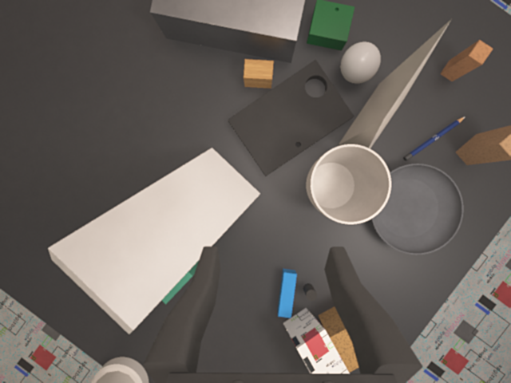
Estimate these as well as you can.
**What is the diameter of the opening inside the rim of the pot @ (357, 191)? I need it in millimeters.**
Approximately 99 mm.

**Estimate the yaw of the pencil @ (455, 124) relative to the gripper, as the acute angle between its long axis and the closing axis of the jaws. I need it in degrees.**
Approximately 36 deg.

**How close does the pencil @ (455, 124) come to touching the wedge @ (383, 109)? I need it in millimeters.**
Approximately 52 mm.

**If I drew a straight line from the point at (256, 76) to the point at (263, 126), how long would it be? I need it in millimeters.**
Approximately 75 mm.

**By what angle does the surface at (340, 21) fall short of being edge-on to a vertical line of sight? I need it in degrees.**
Approximately 90 deg.

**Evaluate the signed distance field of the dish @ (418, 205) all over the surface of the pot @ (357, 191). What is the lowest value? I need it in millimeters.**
Approximately 15 mm.

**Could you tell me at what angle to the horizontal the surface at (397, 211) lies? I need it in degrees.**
Approximately 0 deg.

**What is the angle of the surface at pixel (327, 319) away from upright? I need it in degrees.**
Approximately 0 deg.

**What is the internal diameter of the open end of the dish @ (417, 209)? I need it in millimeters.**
Approximately 138 mm.

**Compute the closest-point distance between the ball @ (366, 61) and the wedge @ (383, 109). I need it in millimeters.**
Approximately 19 mm.

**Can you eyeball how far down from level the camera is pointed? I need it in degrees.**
Approximately 89 deg.

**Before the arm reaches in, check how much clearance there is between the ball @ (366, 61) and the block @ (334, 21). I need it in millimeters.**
Approximately 12 mm.

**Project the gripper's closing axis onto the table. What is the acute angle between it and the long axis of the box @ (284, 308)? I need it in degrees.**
Approximately 83 deg.

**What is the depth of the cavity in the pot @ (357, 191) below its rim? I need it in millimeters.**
Approximately 88 mm.

